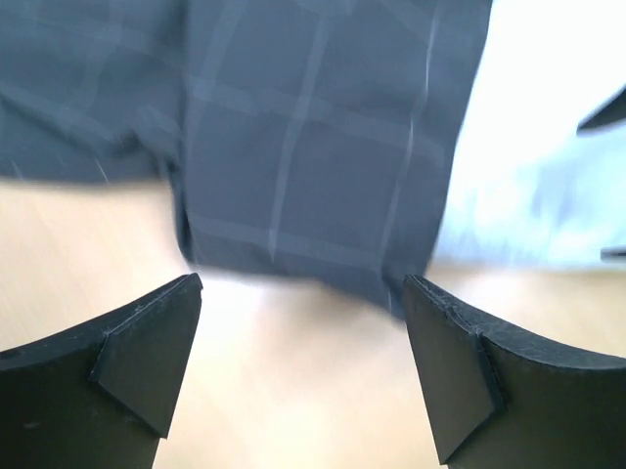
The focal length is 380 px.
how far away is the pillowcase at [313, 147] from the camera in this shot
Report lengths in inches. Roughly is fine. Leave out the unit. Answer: 13
